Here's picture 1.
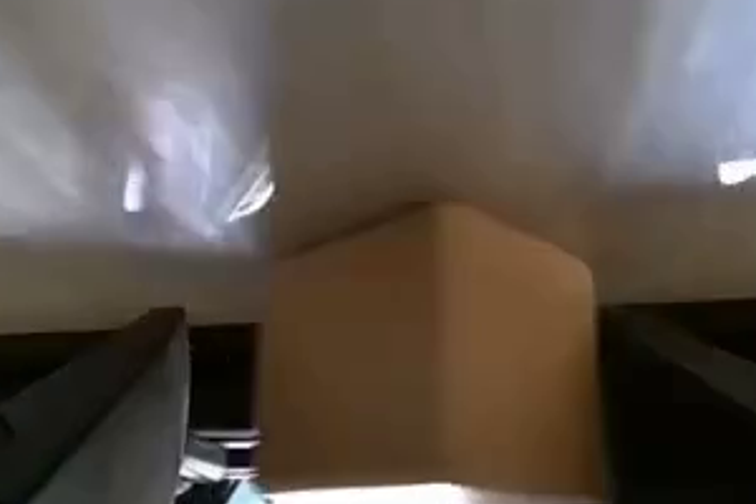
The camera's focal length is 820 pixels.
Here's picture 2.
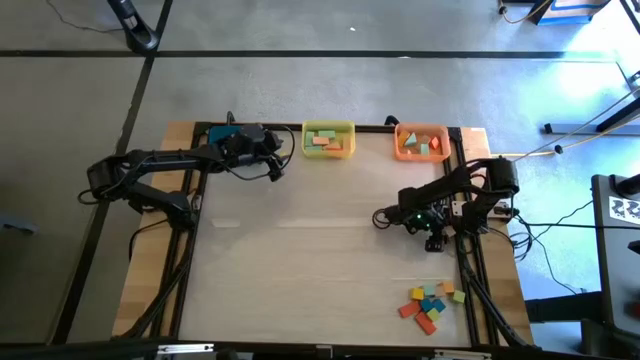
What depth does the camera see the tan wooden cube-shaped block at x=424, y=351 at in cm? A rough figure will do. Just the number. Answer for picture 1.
9
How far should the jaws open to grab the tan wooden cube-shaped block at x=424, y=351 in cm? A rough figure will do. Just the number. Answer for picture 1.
3
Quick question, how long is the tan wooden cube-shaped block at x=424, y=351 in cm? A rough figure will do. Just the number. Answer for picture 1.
4
